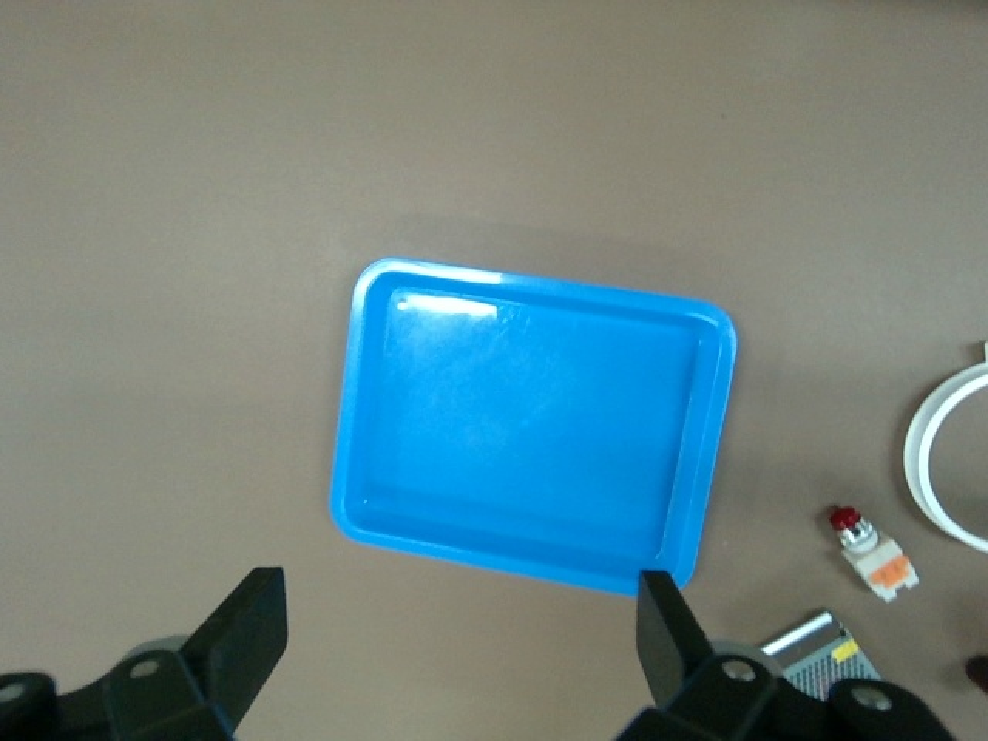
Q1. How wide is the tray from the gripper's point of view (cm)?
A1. approx. 33.3 centimeters

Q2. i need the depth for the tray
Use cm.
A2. approx. 55.5 centimeters

